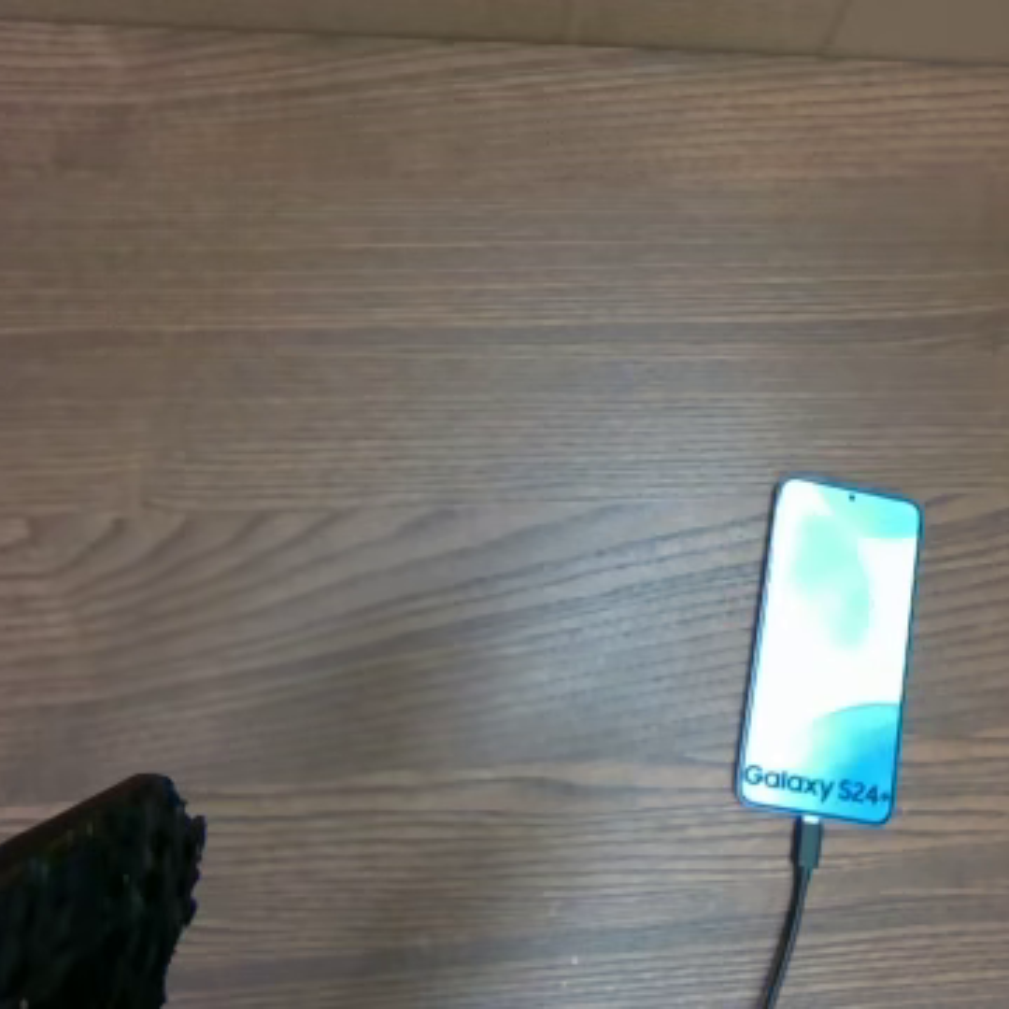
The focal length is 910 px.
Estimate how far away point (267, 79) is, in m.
0.463
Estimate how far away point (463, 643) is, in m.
0.419
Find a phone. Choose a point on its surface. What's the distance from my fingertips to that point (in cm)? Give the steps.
Where the fingertips would meet: at (626, 828), depth: about 9.5 cm
Phone: at (842, 559), depth: about 44.6 cm
Forward = object depth - fingertip depth = 44.6 - 9.5 = 35.1 cm
Right of the fingertips: about 10.2 cm
Down from the fingertips: about -0.8 cm
Distance = sqrt(forward^2 + right^2 + down^2) = sqrt(35.1^2 + 10.2^2 + (-0.8)^2) = 36.6 cm
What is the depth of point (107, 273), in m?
0.431
